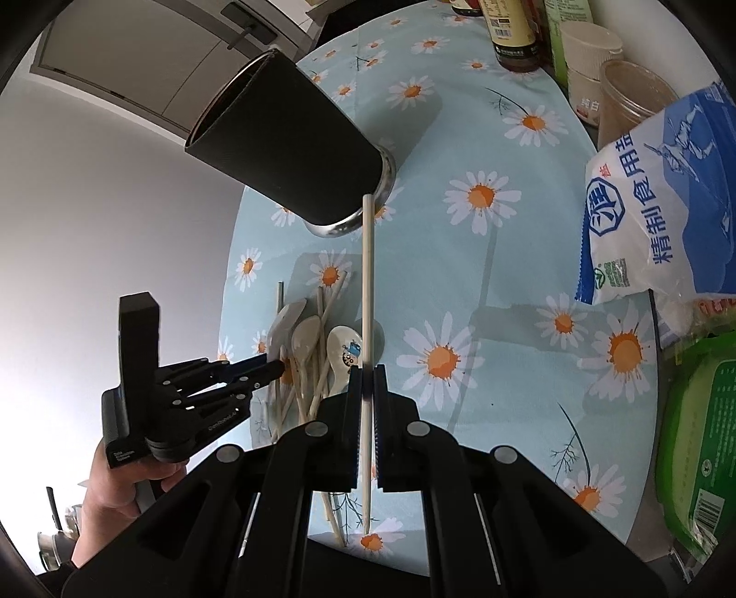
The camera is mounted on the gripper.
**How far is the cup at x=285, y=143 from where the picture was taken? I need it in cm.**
Roughly 16.8 centimetres.

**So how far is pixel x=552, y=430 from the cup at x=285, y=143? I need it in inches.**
Roughly 10.4 inches.

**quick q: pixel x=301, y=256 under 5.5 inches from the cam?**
No.

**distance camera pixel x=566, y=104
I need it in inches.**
Roughly 6.3 inches.

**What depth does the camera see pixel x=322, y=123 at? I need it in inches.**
Roughly 6.9 inches.

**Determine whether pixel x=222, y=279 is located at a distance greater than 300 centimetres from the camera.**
No.

